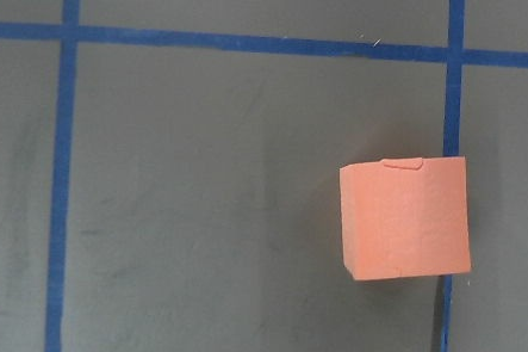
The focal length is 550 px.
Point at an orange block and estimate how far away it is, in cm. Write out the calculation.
Pixel: (404, 205)
Endpoints: (401, 159), (407, 276)
Apparent size = √((407 − 401)² + (276 − 159)²) = 117 px
Actual size ≈ 6.0 cm
Depth = focal length × actual size ÷ apparent size = 550 × 6.0 ÷ 117 = 28.2 cm
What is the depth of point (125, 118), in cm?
33.1
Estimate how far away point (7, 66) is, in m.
0.326
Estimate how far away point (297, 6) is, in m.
0.336
